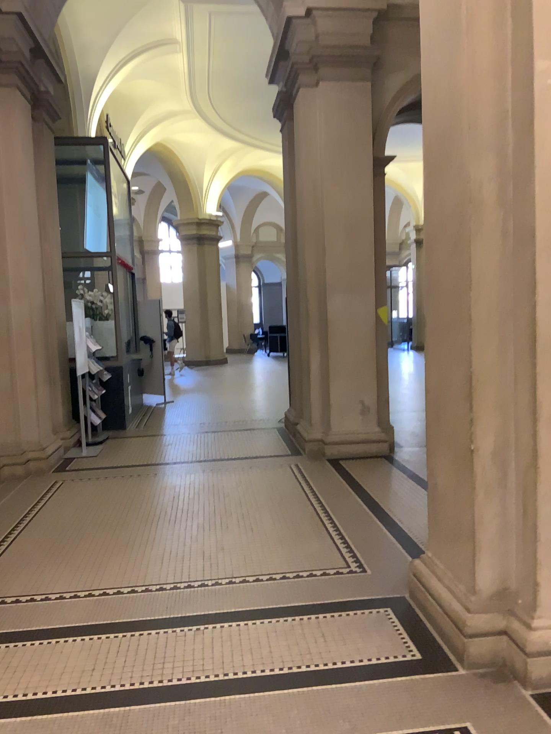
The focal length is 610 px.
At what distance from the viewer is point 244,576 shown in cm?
355

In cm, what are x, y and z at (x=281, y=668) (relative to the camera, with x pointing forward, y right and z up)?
(263, 3, -133)

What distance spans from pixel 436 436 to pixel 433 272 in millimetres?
768

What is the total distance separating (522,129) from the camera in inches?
97.4

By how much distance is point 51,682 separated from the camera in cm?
259

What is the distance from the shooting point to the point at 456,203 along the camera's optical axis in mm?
2639

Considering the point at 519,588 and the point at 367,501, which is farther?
the point at 367,501

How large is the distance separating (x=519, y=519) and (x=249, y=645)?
1.34m

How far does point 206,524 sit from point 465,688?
2366 millimetres

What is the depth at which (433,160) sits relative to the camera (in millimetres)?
2842

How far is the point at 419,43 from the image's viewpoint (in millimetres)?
2920

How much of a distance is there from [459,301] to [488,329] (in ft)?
0.59

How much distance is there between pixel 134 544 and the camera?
162 inches

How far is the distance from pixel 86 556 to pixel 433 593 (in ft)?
7.28

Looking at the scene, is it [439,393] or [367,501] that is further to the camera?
[367,501]

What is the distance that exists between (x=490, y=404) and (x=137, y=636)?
1.99 meters

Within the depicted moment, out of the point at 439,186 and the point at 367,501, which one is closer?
the point at 439,186

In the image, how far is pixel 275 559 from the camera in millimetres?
3787

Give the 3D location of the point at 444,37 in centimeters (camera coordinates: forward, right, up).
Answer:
(274, 77, 145)

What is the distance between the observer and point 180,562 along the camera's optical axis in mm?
3799

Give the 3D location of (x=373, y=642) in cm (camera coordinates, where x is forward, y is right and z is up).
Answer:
(281, 45, -130)
